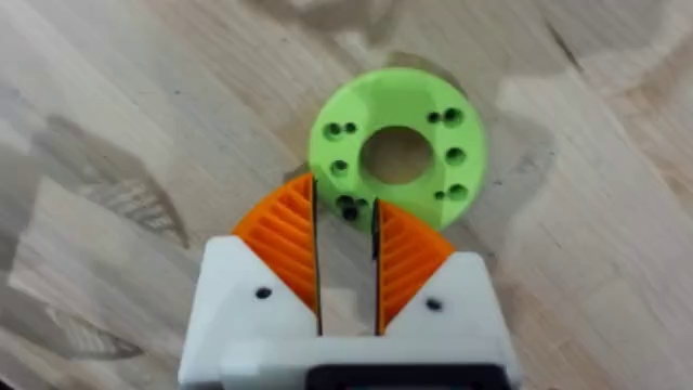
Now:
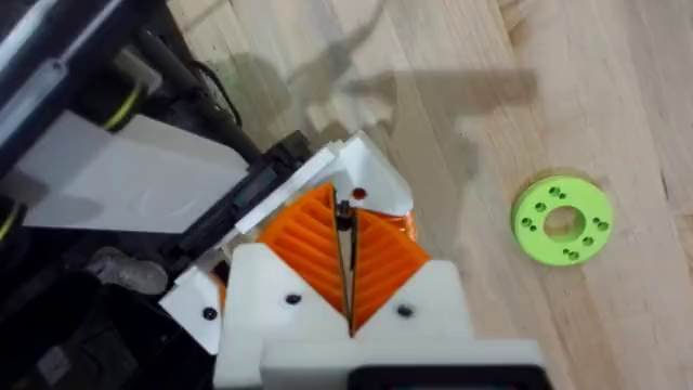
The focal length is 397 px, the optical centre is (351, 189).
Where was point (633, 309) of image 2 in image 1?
[597, 278]
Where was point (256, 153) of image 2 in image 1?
out of view
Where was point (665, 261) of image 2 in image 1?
[620, 183]
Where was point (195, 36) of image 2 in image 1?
out of view
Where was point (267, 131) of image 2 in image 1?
out of view
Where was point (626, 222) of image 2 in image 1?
[523, 140]
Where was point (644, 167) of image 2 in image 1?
[514, 27]
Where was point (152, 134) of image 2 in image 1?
out of view
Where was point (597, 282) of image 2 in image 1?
[517, 255]
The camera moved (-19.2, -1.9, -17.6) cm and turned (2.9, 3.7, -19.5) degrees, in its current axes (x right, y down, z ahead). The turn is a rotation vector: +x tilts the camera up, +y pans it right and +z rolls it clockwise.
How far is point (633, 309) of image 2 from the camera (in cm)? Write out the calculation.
In image 1: (597, 278)
Lens distortion: small
Corrected for the turn = (597, 278) rotated by (-2.9, -3.7, 19.5) degrees = (521, 368)
Parallax in x = 521 - 633 = -112 px
Pixels from centre = 521 - 351 = 170 px
Depth = (focal length * move right - pixels from centre * move ahead) / parallax = (397 * (-19.2) - 170 * (-17.6)) / (-112) = (-7622.4 - (-2992)) / (-112) = -4630.4 / (-112) = 41.3 cm
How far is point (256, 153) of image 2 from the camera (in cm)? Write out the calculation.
In image 1: out of view, so can't triangulate
Depth: about 23.1 cm
